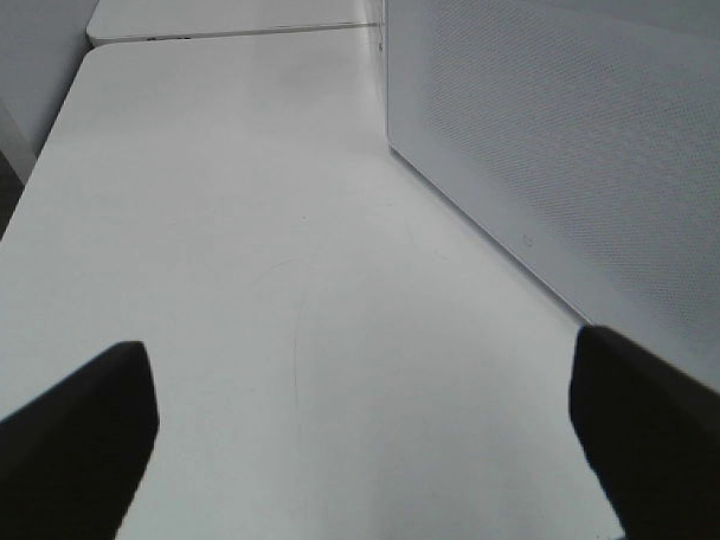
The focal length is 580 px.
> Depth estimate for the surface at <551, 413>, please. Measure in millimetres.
380 millimetres
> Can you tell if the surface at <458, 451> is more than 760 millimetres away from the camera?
no
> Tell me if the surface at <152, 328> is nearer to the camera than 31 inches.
yes
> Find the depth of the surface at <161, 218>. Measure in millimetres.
512 millimetres
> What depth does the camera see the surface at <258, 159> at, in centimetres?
55.4 centimetres
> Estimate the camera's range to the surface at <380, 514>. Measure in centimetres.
34.8 centimetres
